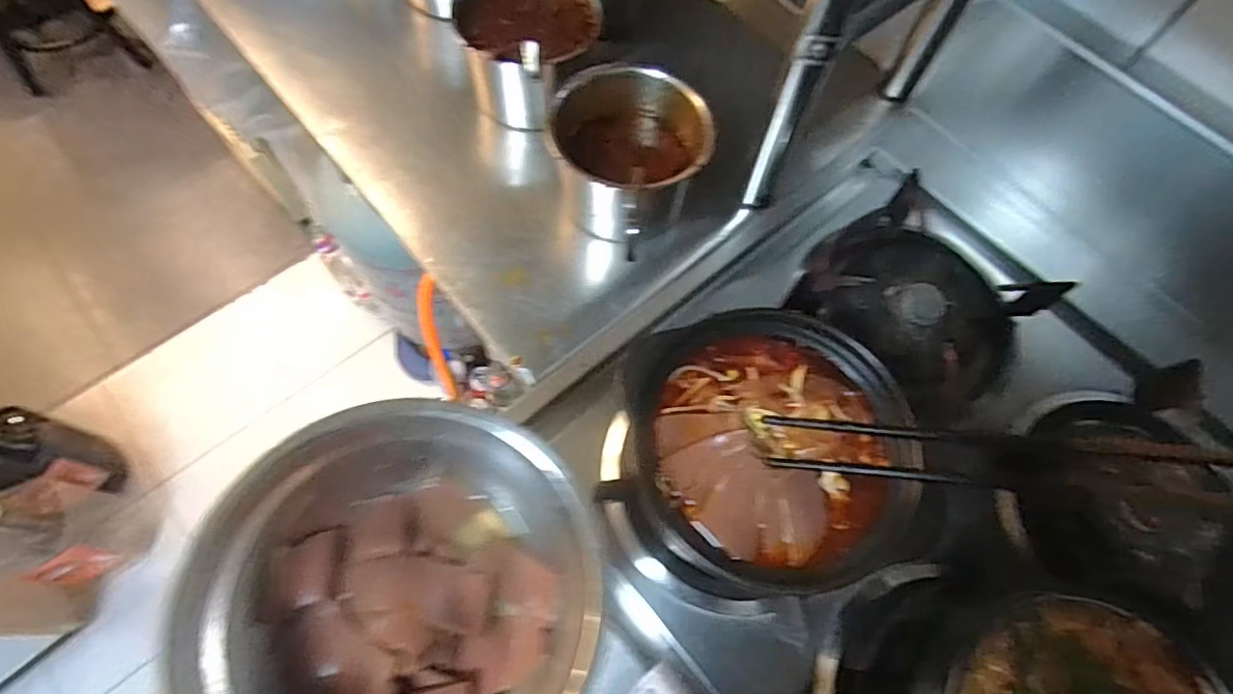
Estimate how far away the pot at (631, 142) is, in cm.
60.9
